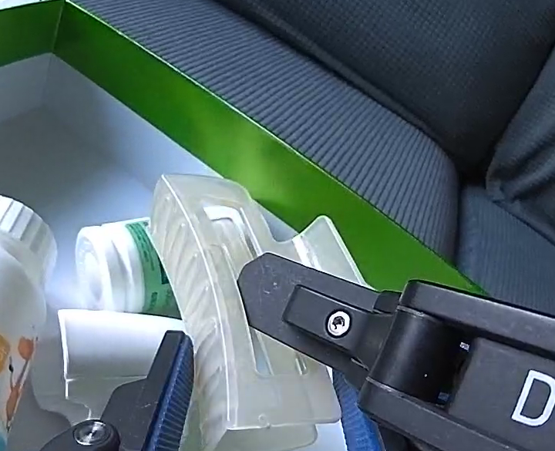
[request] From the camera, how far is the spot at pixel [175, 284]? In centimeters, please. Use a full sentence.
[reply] The range from the camera to the spot at pixel [175, 284] is 13.9 cm.
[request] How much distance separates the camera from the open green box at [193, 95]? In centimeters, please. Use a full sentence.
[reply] From the lens, the open green box at [193, 95] is about 20.9 cm away.
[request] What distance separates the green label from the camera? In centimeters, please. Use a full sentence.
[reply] In this image, the depth of the green label is roughly 16.5 cm.
